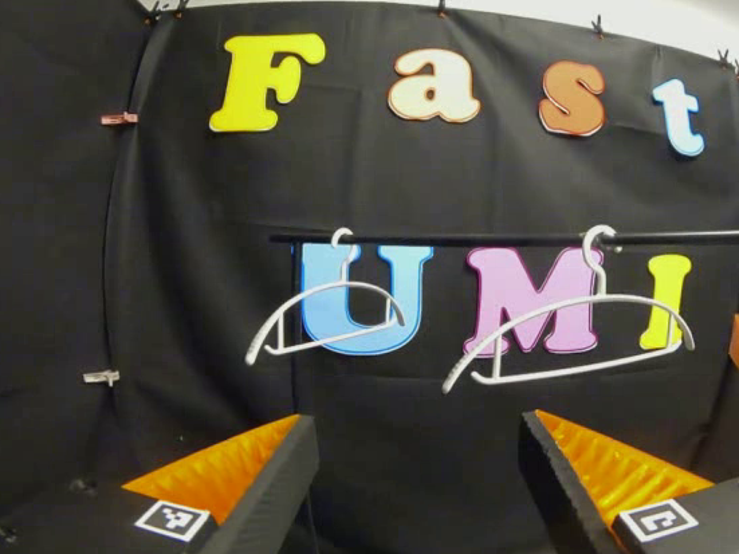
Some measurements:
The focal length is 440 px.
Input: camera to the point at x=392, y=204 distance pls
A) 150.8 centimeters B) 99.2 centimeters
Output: B
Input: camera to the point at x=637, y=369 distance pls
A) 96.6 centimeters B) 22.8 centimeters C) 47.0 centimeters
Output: A
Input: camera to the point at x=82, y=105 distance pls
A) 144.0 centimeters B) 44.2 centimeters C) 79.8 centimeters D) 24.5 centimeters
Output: C
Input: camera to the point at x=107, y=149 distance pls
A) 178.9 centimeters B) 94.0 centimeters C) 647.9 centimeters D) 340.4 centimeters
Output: B
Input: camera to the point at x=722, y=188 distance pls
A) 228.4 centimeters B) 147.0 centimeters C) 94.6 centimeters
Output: C
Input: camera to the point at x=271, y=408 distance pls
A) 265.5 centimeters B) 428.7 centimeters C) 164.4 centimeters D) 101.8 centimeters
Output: D
